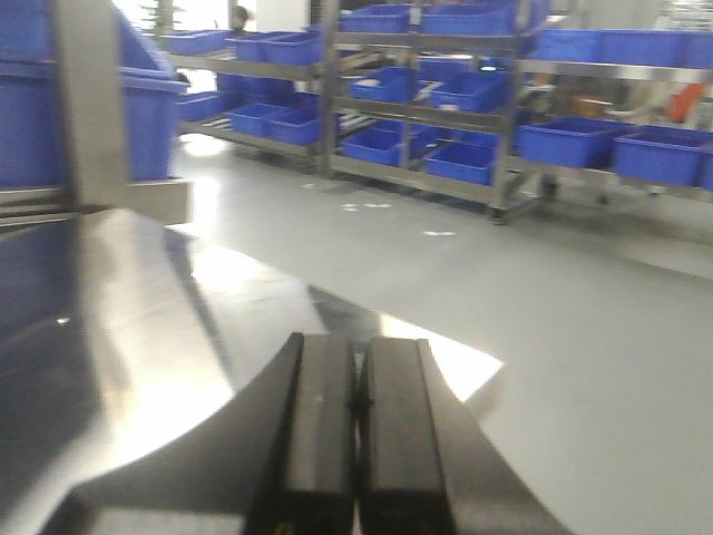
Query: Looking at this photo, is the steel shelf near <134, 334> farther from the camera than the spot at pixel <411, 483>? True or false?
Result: True
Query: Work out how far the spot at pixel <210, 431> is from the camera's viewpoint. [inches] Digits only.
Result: 3.2
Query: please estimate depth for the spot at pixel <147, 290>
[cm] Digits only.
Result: 49.9
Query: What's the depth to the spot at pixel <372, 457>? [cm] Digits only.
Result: 7.8
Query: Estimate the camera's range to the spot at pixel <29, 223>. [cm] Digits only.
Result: 66.7
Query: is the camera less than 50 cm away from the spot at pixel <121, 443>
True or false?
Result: True
